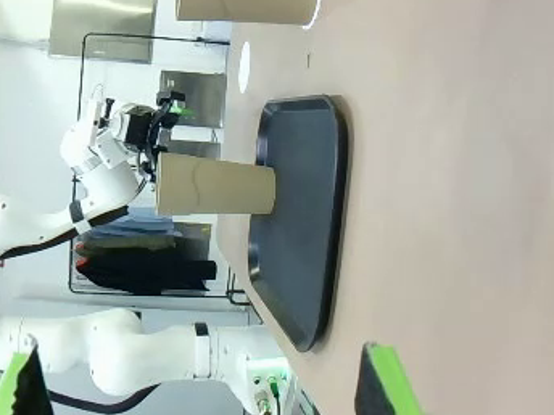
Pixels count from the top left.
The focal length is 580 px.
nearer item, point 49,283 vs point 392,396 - Point 392,396
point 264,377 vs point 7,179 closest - Point 264,377
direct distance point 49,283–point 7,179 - 2.9 feet
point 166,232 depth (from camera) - 13.8 feet
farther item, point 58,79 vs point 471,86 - Point 58,79
